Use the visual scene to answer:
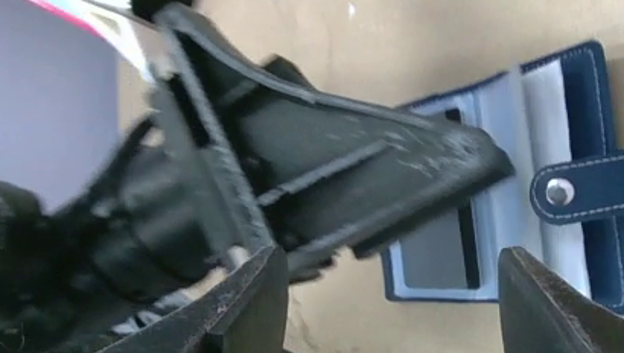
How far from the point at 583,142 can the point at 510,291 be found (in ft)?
0.436

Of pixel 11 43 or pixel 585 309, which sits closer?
pixel 585 309

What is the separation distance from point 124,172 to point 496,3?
0.176 m

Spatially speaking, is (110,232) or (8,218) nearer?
(8,218)

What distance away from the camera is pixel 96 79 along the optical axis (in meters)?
0.753

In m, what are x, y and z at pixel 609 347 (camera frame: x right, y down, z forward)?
(0.040, 0.023, 0.083)

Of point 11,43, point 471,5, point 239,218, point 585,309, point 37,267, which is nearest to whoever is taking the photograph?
point 585,309

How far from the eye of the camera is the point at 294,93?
231 millimetres

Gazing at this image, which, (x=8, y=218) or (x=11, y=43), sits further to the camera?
(x=11, y=43)

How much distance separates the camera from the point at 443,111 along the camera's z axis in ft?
1.011

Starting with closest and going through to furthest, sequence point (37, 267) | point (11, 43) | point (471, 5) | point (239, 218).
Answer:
point (239, 218)
point (37, 267)
point (471, 5)
point (11, 43)

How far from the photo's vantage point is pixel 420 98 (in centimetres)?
33.8

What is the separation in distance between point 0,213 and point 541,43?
0.217 metres

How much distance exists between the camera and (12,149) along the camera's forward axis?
716 millimetres

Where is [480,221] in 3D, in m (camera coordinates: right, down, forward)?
(0.077, 0.021, 0.295)

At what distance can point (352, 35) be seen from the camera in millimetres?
384

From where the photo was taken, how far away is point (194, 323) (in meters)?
0.101

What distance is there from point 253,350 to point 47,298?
0.181 metres

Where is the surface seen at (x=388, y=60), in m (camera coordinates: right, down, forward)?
(0.043, -0.063, 0.359)

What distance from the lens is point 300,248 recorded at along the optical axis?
0.226m

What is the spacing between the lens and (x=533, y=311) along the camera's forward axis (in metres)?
0.107

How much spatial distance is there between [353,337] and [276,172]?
7.72 inches
